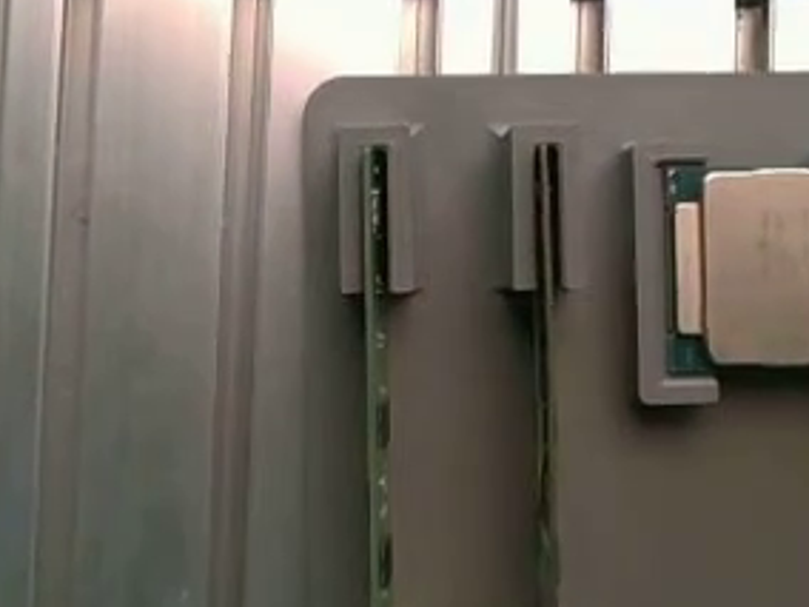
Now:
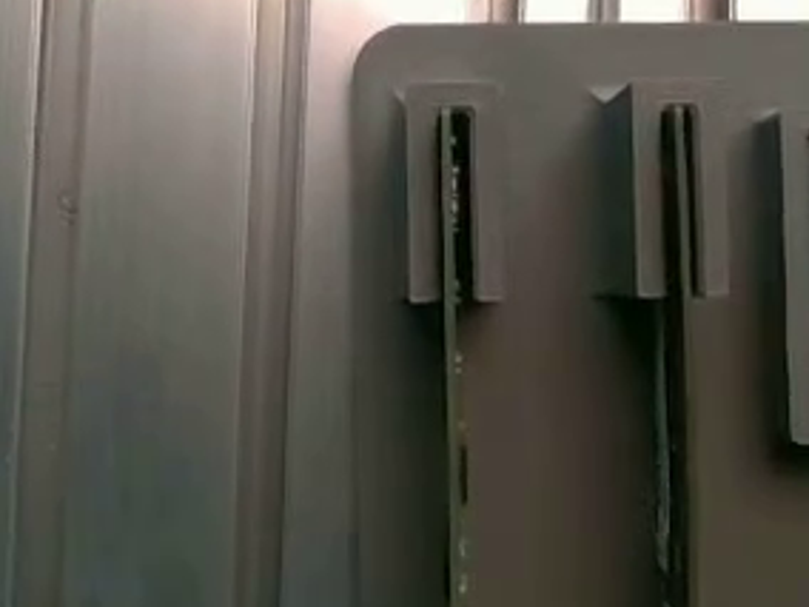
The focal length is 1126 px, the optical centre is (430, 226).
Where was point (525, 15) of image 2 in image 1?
[441, 66]
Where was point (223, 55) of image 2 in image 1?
[202, 99]
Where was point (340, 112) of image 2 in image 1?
[293, 143]
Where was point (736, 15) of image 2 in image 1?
[608, 65]
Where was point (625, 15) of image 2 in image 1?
[520, 65]
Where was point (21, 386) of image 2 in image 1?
[43, 360]
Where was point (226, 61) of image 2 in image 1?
[205, 103]
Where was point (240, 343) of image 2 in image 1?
[215, 326]
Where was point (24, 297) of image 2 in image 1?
[45, 290]
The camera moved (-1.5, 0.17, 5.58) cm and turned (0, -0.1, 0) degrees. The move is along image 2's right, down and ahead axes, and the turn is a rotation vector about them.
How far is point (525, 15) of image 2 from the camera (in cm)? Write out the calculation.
In image 1: (441, 66)
Lens distortion: small
Without the rotation = (441, 66) rotated by (0, 0.1, 0) degrees = (443, 66)
Disparity in x = 443 - 525 = -82 px
Pixels from centre = 443 - 430 = 13 px
Depth = (focal length * move right - pixels from centre * move ahead) / disparity = (1126 * (-1.5) - 13 * 5.58) / (-82) = (-1689 - 72.54) / (-82) = -1761.54 / (-82) = 21.5 cm
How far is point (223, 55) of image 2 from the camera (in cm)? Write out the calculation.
In image 1: (202, 99)
Lens distortion: small
Without the rotation = (202, 99) rotated by (0, 0.1, 0) degrees = (204, 99)
Disparity in y = 99 - 55 = 44 px
Pixels from centre = 99 - 226 = -127 px
Depth = (focal length * move down - pixels from centre * move ahead) / disparity = (1126 * 0.17 - (-127) * 5.58) / 44 = (191.42 - (-708.66)) / 44 = 900.08 / 44 = 20.5 cm
